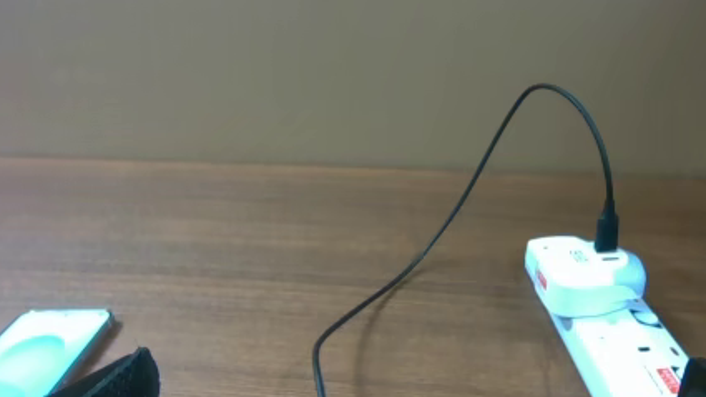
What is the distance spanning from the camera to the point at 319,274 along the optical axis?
0.456m

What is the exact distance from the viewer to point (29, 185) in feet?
2.128

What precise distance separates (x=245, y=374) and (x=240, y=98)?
0.371m

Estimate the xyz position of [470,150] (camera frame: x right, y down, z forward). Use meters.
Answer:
(0.140, -0.057, 0.621)

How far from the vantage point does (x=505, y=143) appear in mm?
609

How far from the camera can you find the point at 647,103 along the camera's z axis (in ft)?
1.833

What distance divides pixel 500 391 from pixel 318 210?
11.13 inches

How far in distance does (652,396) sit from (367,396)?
0.539 feet

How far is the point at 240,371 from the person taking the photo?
362 millimetres

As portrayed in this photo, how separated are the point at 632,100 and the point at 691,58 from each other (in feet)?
0.238

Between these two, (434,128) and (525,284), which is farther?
(434,128)

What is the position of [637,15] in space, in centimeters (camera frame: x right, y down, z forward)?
(29.3, -18.9, 51.9)

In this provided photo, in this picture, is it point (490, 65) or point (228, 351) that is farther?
point (490, 65)

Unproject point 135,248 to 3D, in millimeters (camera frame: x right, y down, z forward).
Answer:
(-192, 44, 510)

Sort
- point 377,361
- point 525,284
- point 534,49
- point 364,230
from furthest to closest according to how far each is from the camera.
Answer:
point 534,49 > point 364,230 > point 525,284 > point 377,361

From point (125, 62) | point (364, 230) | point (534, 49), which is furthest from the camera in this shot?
point (125, 62)

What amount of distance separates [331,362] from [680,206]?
1.317ft

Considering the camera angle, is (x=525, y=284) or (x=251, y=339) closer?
(x=251, y=339)

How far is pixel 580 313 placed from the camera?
341mm

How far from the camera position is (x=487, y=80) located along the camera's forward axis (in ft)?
1.902

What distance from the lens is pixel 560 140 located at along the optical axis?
0.596 metres

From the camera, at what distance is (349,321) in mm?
398

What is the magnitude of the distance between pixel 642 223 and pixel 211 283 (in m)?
0.400
